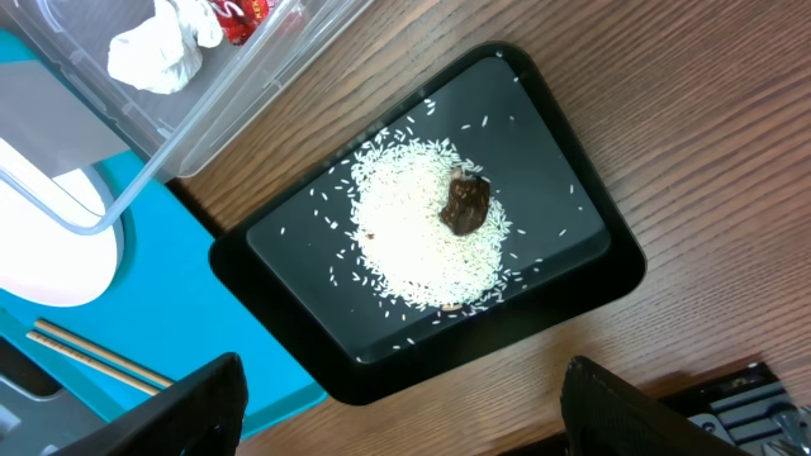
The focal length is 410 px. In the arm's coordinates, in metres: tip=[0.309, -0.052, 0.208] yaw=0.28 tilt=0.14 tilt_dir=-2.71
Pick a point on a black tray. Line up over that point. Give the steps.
Black tray: at (322, 317)
Spot straight below the gripper: (447, 144)
Gap right in the image ≈ -0.104 m
Gap up in the image ≈ -0.164 m
Image right, in the arm's axes = (cos(yaw), sin(yaw)) = (cos(0.28), sin(0.28)) = (0.961, 0.276)
Image up, in the arm's axes = (-sin(yaw), cos(yaw)) = (-0.276, 0.961)
Move = gap right × image right + gap up × image up = -0.104 × (0.961, 0.276) + (-0.164) × (-0.276, 0.961) = (-0.055, -0.186) m
Target = tip + move = (0.309, -0.052) + (-0.055, -0.186) = (0.254, -0.238) m
Length of the move = √((-0.055)² + (-0.186)²) = 0.194 m
Already lined up (within 0.02 m)? 0.194 ≥ 0.02, so no
